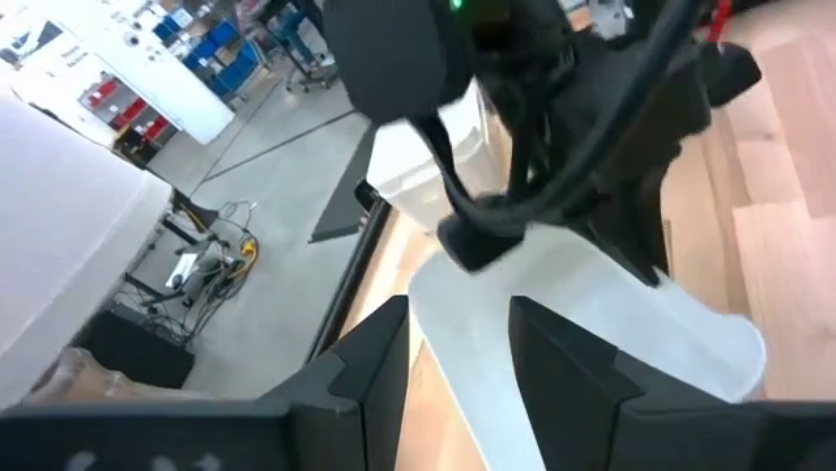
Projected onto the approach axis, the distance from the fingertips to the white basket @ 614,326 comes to 18.0 centimeters.
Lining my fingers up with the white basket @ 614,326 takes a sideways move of 13.4 centimeters right.
